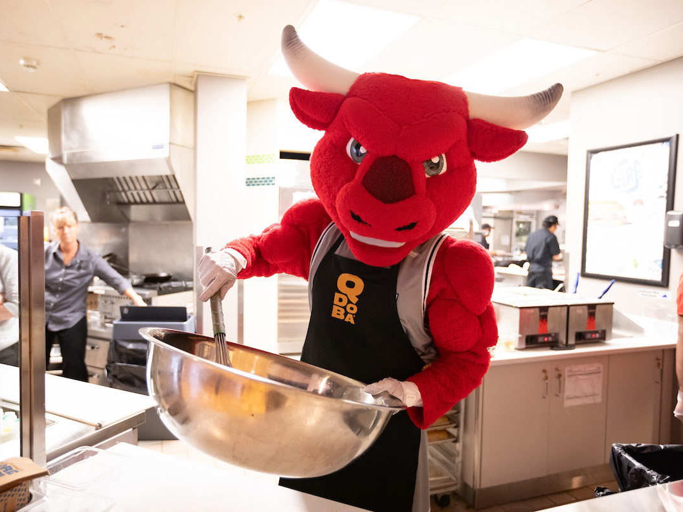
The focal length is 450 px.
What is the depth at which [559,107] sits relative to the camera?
4.62m

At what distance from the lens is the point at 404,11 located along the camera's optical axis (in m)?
2.60

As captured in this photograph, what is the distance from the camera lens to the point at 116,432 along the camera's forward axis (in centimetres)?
125

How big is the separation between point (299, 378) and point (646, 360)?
266cm

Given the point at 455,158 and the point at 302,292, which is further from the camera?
the point at 302,292

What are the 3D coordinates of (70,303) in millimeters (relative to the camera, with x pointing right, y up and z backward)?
(-2050, -361, -3341)

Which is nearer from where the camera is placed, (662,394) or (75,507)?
(75,507)

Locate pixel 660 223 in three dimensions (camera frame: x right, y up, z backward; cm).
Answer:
(233, 24, -338)

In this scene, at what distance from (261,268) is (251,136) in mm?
3556

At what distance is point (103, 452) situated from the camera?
41.4 inches

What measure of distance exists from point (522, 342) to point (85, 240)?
5.03m

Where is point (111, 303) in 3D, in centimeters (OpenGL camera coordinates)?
(-200, -41, -386)

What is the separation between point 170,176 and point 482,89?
3.01 m

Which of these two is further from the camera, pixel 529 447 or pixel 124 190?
pixel 124 190

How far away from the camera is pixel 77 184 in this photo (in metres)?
4.64

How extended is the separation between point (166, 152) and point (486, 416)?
126 inches

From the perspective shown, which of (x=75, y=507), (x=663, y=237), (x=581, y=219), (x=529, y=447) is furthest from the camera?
(x=581, y=219)

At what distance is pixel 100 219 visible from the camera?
5.12 m

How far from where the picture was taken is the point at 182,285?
4.34 meters

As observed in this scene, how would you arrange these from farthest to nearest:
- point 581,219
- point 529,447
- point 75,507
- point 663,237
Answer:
point 581,219, point 663,237, point 529,447, point 75,507

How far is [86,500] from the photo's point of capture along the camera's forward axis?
2.82ft

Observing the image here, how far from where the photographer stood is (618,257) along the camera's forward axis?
3.69m

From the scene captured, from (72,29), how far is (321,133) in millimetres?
2231
